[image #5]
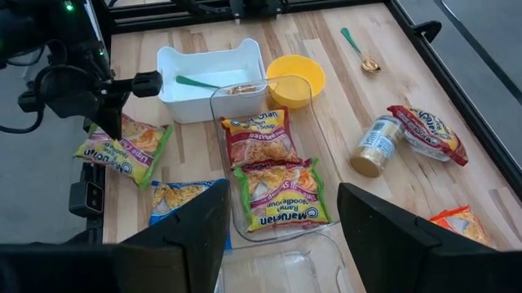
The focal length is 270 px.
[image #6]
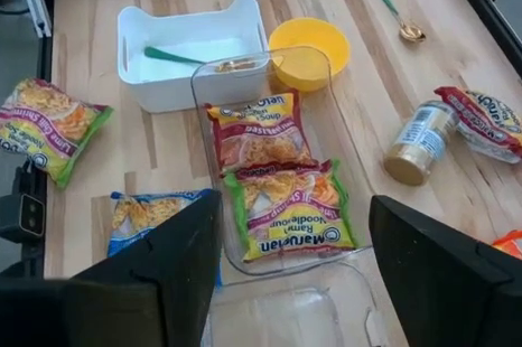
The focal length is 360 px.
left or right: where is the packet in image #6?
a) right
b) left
b) left
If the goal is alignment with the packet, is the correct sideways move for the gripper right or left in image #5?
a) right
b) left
a) right
